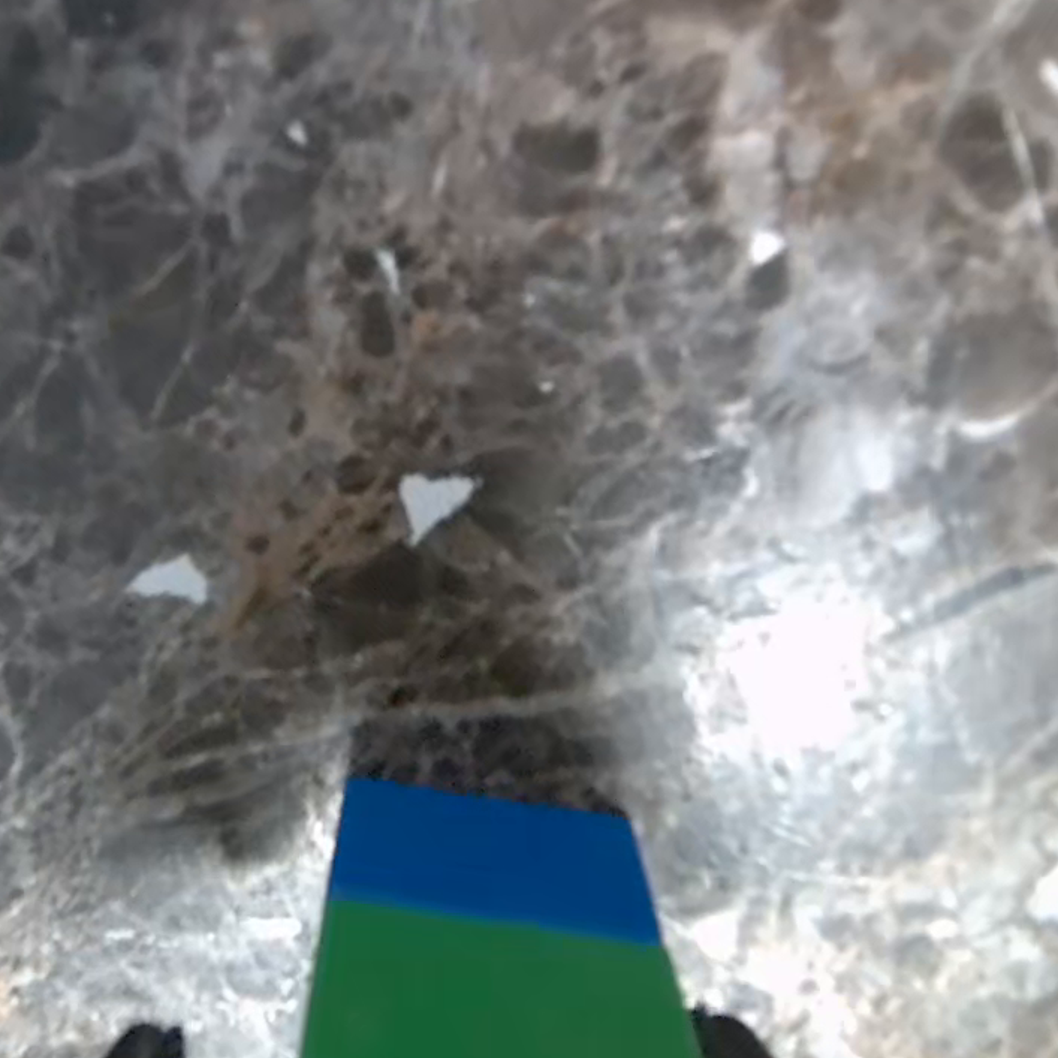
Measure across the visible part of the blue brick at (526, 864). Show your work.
True size ≈ 3.0 cm
Opposite edges: (340, 837), (646, 882)
Apparent size = √((646 - 340)² + (882 - 837)²) = 309 px
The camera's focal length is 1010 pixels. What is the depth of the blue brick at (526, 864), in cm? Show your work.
Depth = focal length · true size / apparent size = 1010 · 3.0 / 309 = 9.8 cm
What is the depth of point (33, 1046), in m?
0.121
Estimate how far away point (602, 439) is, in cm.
9.9
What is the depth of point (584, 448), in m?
0.100
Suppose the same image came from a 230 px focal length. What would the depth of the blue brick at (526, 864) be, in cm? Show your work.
Depth = focal length · true size / apparent size = 230 · 3.0 / 309 = 2.2 cm
